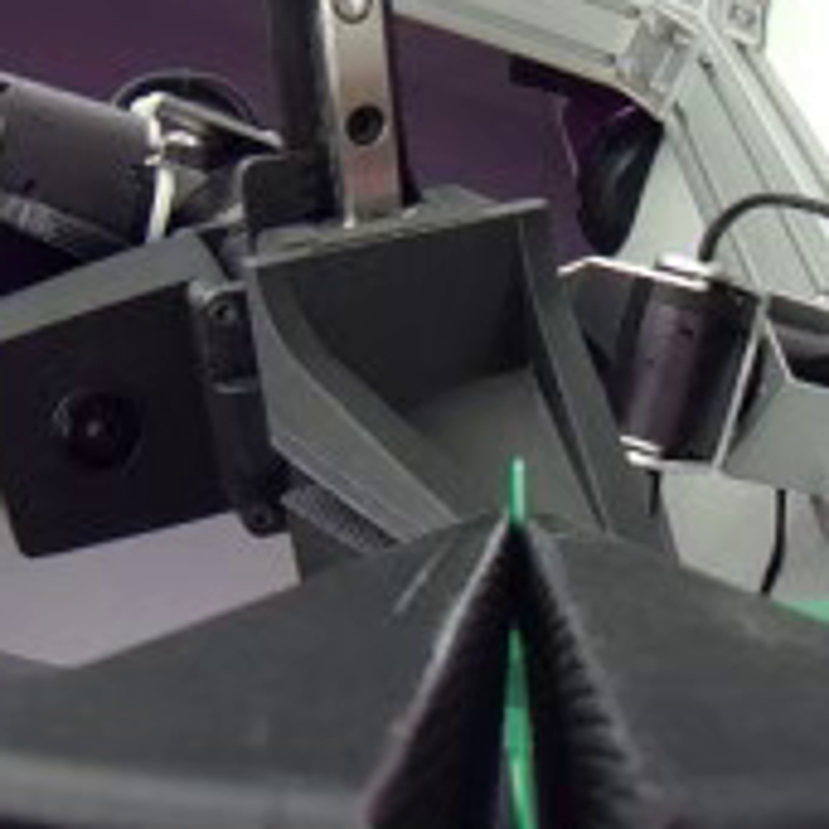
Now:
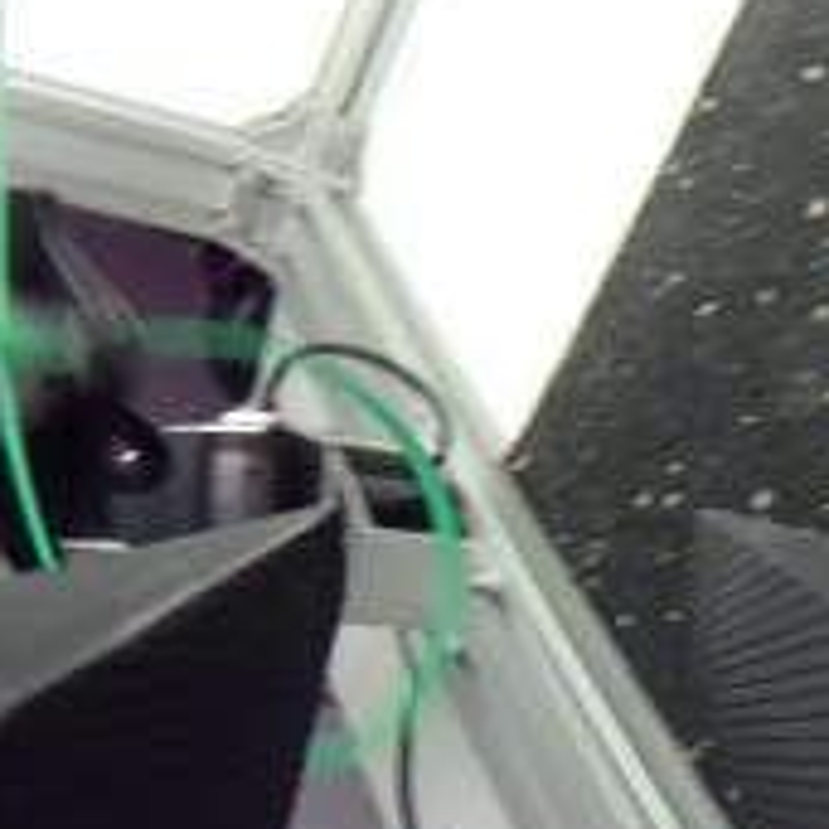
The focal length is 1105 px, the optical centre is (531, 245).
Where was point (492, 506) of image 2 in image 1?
out of view
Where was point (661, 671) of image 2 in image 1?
out of view
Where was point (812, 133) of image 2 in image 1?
out of view
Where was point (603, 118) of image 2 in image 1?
out of view
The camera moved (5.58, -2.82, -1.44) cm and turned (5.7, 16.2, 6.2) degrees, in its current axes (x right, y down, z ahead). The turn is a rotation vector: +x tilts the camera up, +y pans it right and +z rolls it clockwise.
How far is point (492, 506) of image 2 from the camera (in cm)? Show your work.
Same point in image 1: out of view, so can't triangulate
Depth by eye: about 49.6 cm
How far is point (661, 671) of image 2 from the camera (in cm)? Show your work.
Same point in image 1: out of view, so can't triangulate
Depth by eye: about 40.0 cm
